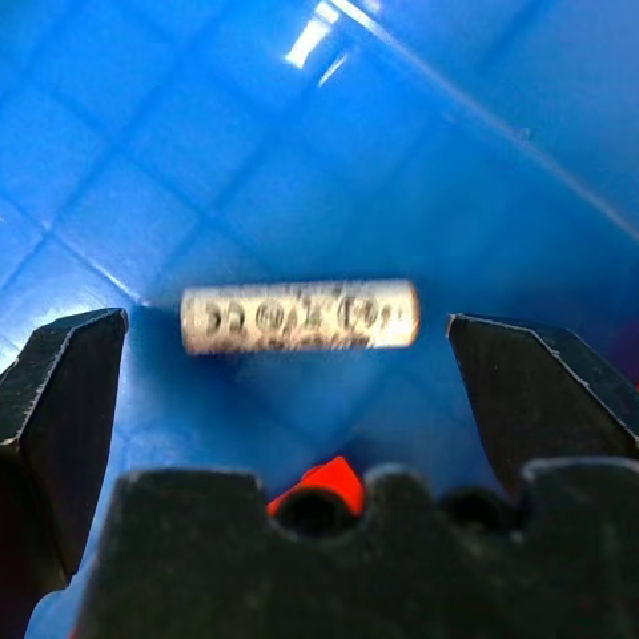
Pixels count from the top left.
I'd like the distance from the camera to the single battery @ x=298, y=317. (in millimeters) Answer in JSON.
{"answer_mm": 102}

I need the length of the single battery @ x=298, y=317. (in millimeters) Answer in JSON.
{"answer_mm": 47}

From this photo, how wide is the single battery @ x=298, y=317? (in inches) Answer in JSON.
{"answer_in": 0.5}

